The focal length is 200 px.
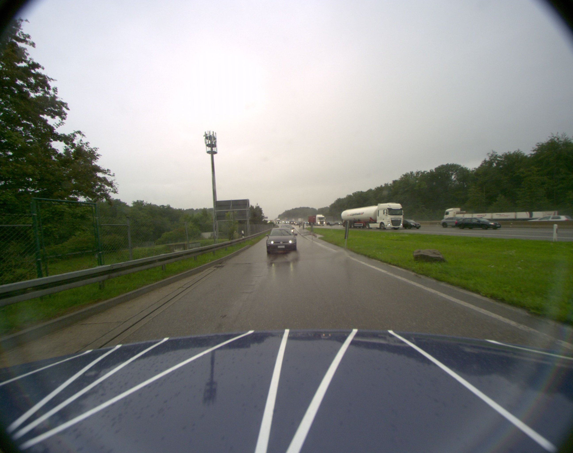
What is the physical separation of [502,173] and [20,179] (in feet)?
386

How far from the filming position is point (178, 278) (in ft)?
21.0

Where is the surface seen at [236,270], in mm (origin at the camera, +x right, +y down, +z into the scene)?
(-1984, 1643, 7875)

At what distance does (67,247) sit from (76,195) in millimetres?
48057

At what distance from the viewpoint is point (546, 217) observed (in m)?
31.2

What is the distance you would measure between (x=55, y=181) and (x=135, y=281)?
3879 mm

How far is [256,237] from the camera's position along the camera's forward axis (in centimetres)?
2638

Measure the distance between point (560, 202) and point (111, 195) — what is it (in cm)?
9555

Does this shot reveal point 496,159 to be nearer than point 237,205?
No

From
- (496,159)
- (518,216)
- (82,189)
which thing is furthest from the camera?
(496,159)

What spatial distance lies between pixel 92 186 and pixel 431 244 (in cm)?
1863

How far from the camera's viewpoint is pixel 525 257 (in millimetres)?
8705

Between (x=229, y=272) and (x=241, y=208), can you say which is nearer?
(x=229, y=272)

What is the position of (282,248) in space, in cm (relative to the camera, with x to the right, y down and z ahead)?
(-28, 104, 1077)

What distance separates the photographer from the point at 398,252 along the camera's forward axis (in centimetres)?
1017

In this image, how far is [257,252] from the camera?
12.9m

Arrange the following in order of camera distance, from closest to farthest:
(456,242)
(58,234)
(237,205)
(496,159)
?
(58,234) < (456,242) < (237,205) < (496,159)

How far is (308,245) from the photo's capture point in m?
16.0

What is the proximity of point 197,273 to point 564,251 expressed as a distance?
1590 centimetres

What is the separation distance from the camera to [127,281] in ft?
15.8

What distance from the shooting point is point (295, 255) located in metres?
11.1

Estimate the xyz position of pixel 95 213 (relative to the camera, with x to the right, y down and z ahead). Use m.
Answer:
(-4.83, -0.38, 5.06)

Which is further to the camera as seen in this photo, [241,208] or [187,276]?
[241,208]
